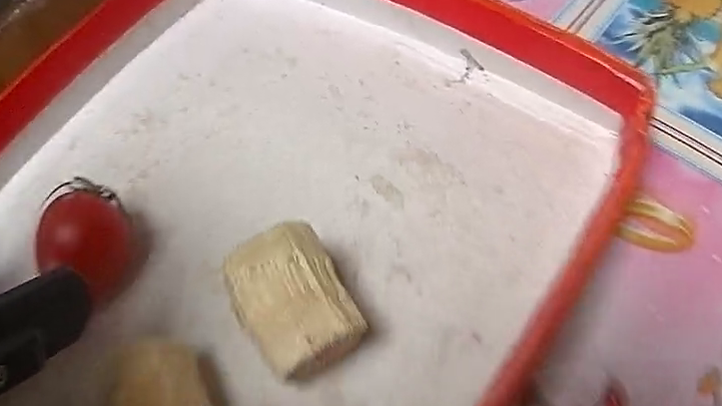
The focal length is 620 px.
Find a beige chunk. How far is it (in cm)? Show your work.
Location: (294, 305)
Opposite edges: (254, 236), (328, 364)
Size in the image = sqrt((328 - 254)**2 + (364 - 236)**2) = 148 px
Real size ~ 3.8 cm
Distance from the camera = focal length * real size / size in the image = 620 * 3.8 / 148 = 15.9 cm
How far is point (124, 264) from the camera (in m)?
0.19
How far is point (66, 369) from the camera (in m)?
0.18
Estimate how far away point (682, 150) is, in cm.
17.9
